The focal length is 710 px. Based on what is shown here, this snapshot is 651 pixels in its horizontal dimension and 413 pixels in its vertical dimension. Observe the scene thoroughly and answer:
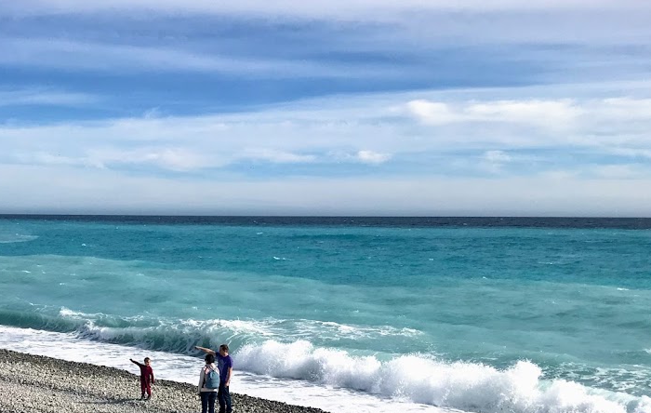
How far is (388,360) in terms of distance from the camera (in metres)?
19.2

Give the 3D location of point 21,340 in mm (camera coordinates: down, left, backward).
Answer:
(4350, 9799, -22229)

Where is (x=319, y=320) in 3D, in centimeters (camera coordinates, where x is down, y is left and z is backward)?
(417, 25, -2601)

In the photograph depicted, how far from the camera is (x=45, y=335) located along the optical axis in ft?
76.9

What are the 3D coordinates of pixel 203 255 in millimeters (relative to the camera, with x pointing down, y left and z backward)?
(4057, 10141, -58071)

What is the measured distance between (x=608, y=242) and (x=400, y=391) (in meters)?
71.3

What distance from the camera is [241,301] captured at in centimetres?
3060

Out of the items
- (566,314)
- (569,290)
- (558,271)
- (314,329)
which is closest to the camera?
(314,329)

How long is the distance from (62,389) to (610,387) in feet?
41.5

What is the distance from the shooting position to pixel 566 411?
51.2 ft

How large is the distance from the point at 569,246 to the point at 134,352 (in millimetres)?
60454

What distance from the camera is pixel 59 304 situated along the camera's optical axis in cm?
2895

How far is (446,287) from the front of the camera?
1429 inches

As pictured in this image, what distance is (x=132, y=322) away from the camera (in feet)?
81.1

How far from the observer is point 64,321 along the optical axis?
2505 centimetres

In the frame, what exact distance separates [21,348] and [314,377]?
923 cm

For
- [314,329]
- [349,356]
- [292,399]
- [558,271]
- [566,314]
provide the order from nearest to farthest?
1. [292,399]
2. [349,356]
3. [314,329]
4. [566,314]
5. [558,271]

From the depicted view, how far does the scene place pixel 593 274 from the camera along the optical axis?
145 feet

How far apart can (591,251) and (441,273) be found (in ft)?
93.4

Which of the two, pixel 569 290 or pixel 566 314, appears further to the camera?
pixel 569 290

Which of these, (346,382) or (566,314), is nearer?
(346,382)

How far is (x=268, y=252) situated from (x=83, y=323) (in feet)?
121

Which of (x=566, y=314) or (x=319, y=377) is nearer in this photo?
(x=319, y=377)
